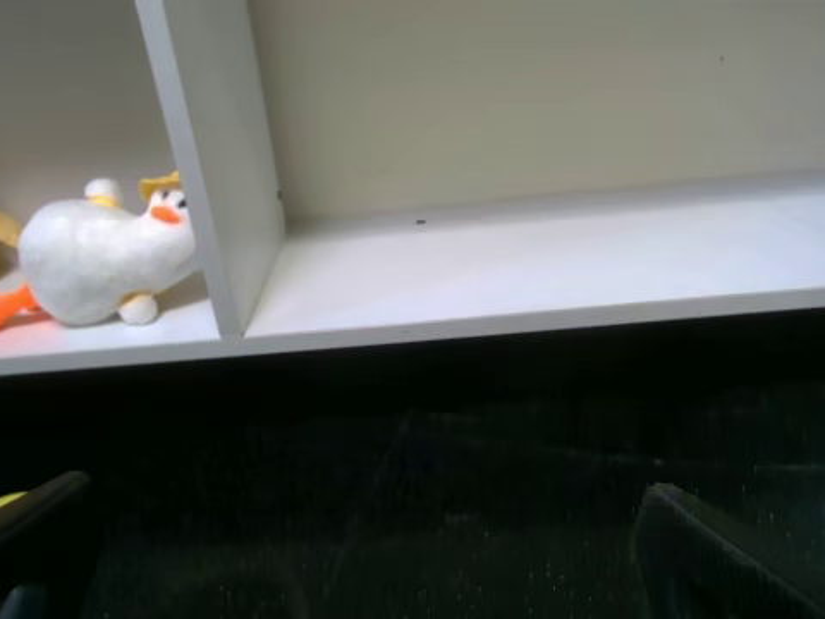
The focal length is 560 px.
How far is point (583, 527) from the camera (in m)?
0.284
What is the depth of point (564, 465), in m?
0.324
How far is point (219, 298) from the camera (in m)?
0.303
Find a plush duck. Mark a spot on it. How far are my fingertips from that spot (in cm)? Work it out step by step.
Where the fingertips would meet: at (369, 487), depth ≈ 9.9 cm
Plush duck: at (105, 257), depth ≈ 31.9 cm
Forward = object depth - fingertip depth = 31.9 - 9.9 = 22.0 cm
Right of the fingertips ≈ -14.9 cm
Down from the fingertips ≈ -6.3 cm
Distance = √(forward² + right² + down²) = √(22.0² + (-14.9)² + (-6.3)²) = 27.3 cm
